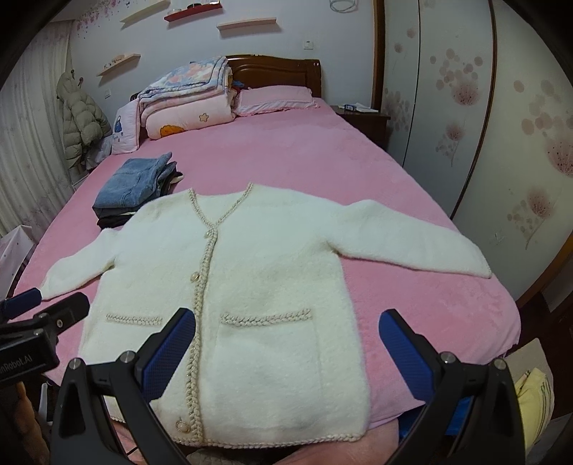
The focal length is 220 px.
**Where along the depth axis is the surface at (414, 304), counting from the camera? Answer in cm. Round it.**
33 cm

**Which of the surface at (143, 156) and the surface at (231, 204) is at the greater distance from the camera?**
the surface at (143, 156)

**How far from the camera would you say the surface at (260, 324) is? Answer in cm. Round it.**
32 cm

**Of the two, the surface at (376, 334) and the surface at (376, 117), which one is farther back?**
the surface at (376, 117)

